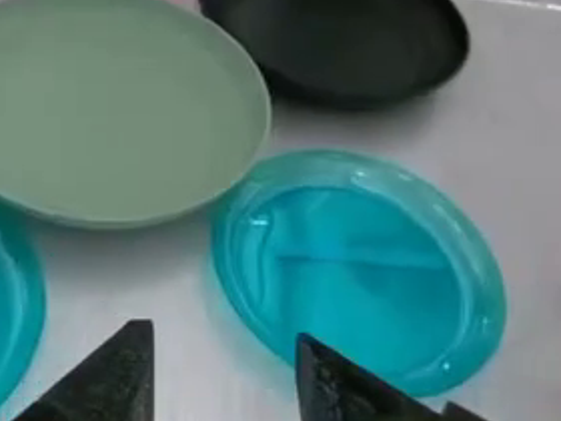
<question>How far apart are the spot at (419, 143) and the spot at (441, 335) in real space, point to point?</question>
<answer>Somewhere around 14.5 centimeters.</answer>
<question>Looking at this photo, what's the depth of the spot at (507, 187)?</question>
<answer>The camera is 43.5 centimeters from the spot at (507, 187).</answer>
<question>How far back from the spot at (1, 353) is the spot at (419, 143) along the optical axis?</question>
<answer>17.1 centimeters.</answer>
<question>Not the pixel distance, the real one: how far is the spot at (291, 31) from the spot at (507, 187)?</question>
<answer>Around 17.8 centimeters.</answer>
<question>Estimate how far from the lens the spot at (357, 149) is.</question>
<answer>Its depth is about 42.5 centimeters.</answer>
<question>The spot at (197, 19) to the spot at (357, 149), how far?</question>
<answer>Roughly 13.0 centimeters.</answer>
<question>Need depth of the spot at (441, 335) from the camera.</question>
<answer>The depth is 34.5 centimeters.</answer>
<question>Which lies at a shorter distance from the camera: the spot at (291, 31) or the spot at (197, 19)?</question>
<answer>The spot at (197, 19) is the nearer one.</answer>
